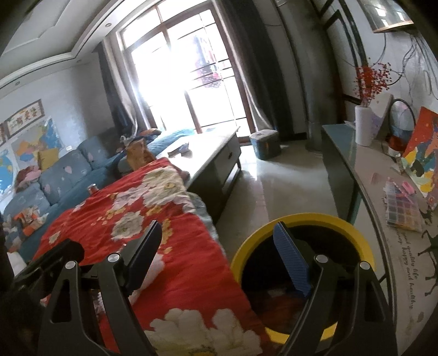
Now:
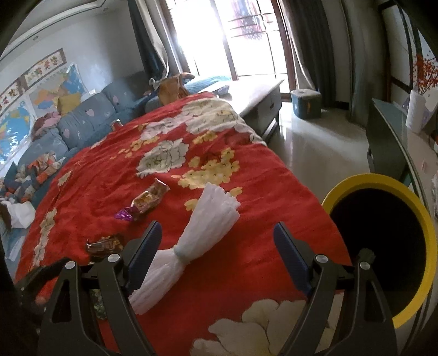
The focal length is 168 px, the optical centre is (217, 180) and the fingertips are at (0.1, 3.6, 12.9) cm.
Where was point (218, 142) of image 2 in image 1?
[161, 214]
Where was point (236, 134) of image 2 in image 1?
[174, 206]
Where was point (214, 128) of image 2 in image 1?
[160, 201]
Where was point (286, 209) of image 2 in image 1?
[193, 259]
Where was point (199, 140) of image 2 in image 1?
[150, 213]
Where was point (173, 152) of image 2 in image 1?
[134, 222]
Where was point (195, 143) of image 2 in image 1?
[147, 215]
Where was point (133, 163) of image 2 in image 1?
[108, 230]
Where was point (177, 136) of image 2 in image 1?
[137, 208]
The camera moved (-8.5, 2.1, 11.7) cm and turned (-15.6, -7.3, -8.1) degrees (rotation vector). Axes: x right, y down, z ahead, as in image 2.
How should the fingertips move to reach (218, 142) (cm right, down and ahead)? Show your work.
Same point in image 1: (161, 214)
Lens distortion: too large to triangulate
Depth ≈ 27.1 cm
Right of the camera = (x - centre x) × depth / focal length = (218 - 217) × 27.1 / 168 = 0.2 cm
Down from the camera = (y - centre y) × depth / focal length = (142 - 180) × 27.1 / 168 = -6.1 cm
From the fingertips = (right, down, depth) - fingertips = (0.2, -6.1, 27.1) - (0.1, 3.6, 12.9) = (0.1, -9.7, 14.2) cm
Between the fingers? no
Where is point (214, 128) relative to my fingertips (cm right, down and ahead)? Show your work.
Same point in image 1: (160, 201)
Lens distortion: too large to triangulate
Depth ≈ 30.5 cm
Right of the camera ≈ -0.7 cm
Down from the camera ≈ -9.8 cm
From the fingertips = (right, down, depth) - fingertips = (-0.7, -9.8, 30.5) - (0.1, 3.6, 12.9) = (-0.8, -13.4, 17.6) cm
Between the fingers? no
